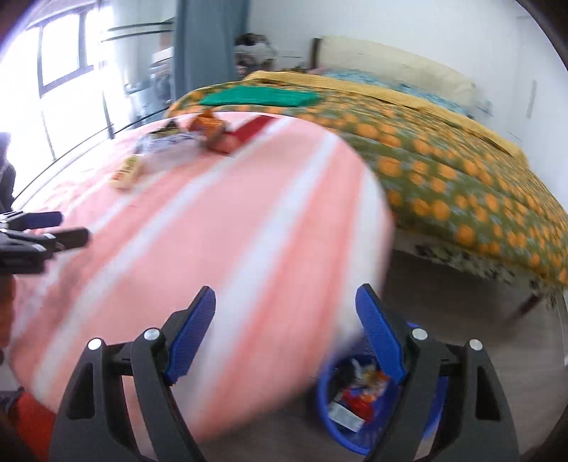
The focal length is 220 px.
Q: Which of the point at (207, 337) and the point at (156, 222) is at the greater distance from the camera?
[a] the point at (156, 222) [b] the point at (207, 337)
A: a
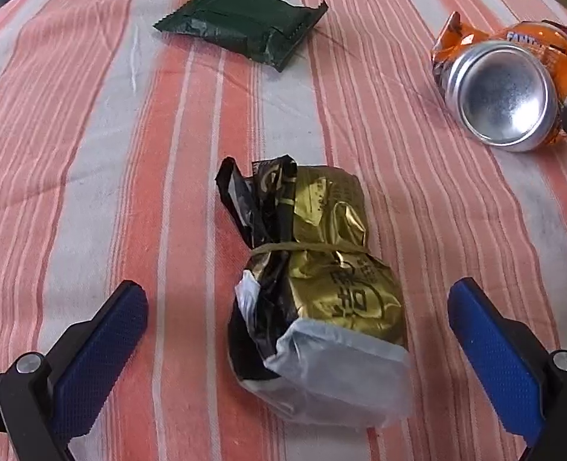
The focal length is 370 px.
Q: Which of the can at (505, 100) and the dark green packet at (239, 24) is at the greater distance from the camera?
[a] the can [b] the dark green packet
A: b
